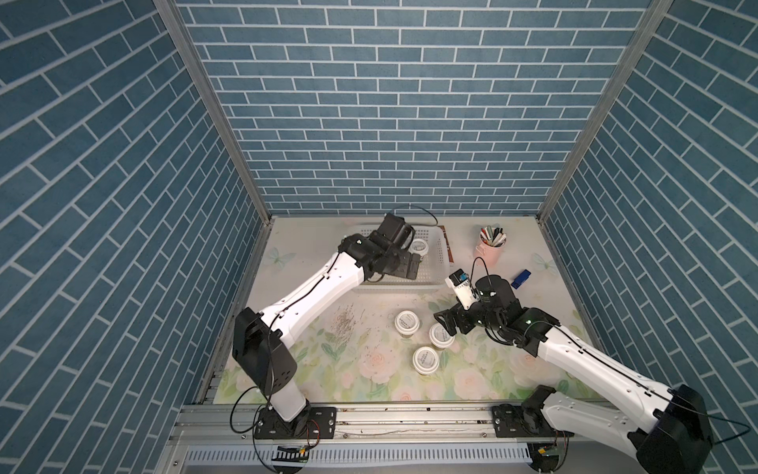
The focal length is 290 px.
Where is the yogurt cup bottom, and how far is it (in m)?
(426, 360), 0.793 m
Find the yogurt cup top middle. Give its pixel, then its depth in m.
(406, 323), 0.863 m
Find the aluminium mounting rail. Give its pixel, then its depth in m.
(194, 424), 0.761 m
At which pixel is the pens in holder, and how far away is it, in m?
(494, 236), 1.039 m
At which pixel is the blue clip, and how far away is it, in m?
(520, 279), 1.010 m
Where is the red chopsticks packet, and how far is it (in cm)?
(450, 254), 109.1 cm
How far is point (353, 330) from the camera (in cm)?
91.4
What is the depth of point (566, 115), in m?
0.939
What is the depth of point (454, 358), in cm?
86.4
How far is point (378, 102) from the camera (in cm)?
90.0
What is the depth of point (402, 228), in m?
0.611
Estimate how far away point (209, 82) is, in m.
0.842
